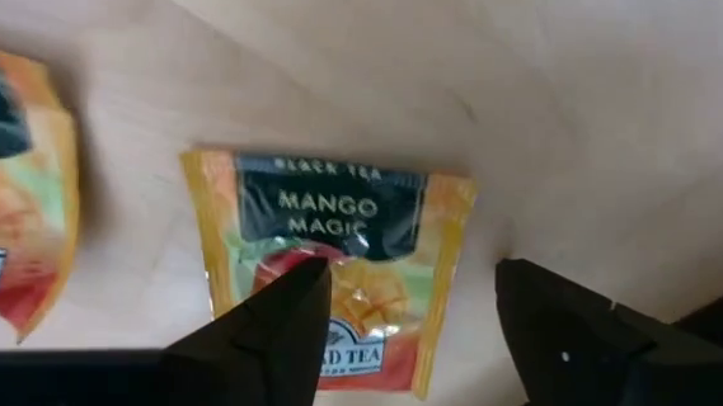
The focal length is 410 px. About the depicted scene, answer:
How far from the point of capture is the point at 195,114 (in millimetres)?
92

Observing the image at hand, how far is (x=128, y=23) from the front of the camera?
0.274ft

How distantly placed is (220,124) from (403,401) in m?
0.105

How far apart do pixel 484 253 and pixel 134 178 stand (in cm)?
9.0

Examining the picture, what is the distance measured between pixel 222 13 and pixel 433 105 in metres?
0.047

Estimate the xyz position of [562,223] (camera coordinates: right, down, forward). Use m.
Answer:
(0.050, 0.005, 0.101)

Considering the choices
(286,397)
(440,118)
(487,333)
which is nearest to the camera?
(286,397)

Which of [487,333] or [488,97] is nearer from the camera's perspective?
[488,97]

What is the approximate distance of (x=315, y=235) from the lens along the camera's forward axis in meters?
0.100

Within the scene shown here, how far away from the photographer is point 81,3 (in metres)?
0.082

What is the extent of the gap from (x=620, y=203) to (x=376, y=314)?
67mm

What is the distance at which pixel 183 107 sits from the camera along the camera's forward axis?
9.1 centimetres

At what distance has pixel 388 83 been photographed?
0.087m

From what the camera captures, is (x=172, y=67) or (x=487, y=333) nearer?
(x=172, y=67)

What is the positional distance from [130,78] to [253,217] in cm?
4.0

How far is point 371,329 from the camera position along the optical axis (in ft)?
0.366

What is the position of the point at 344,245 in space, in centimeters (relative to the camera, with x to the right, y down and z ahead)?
(-0.4, 1.0, 10.1)

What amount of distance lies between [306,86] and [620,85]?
0.219 feet

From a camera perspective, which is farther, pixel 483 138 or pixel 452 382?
pixel 452 382

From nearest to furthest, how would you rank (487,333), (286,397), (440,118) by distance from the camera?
(286,397)
(440,118)
(487,333)

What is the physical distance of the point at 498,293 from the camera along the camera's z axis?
102mm

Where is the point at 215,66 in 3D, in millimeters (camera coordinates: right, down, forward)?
(-31, -29, 87)

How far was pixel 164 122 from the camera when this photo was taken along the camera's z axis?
0.306 feet
